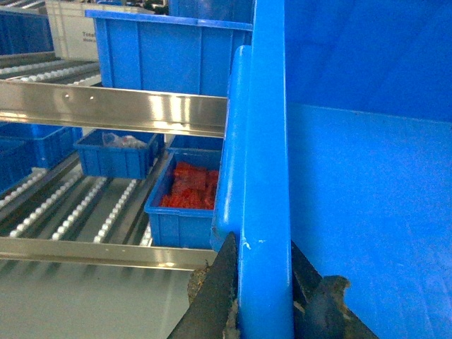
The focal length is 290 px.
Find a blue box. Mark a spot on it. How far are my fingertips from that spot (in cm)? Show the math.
Where the fingertips would meet: pixel (258, 239), depth ~ 10.0 cm
Blue box: pixel (101, 160), depth ~ 131.2 cm
Ahead = object depth - fingertip depth = 131.2 - 10.0 = 121.2 cm
Right of the fingertips ~ -61.7 cm
Down from the fingertips ~ -9.0 cm
Straight-line distance = sqrt(ahead**2 + right**2 + down**2) = sqrt(121.2**2 + (-61.7)**2 + (-9.0)**2) = 136.3 cm
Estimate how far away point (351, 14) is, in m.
0.220
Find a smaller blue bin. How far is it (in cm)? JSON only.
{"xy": [176, 227], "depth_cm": 92.7}
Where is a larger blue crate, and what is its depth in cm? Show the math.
Location: (160, 53)
Edge pixels: (163, 91), (169, 17)
Size in the image = sqrt((169 - 163)**2 + (91 - 17)**2) = 74 px
Real size ~ 15.0 cm
Distance = focal length * real size / size in the image = 290 * 15.0 / 74 = 58.8 cm
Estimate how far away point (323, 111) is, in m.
0.306
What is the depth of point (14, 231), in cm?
99.6
